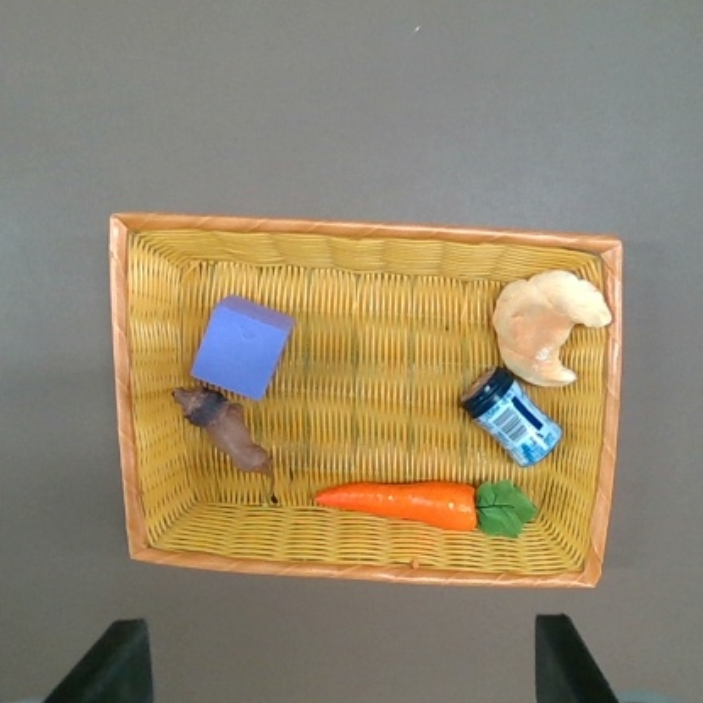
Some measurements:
The basket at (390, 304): lateral and vertical shift needed to align the TCP in mm?
16 right, then 84 up
In the direction the fingers point, how far is the basket ahead of the jaws in mm?
410
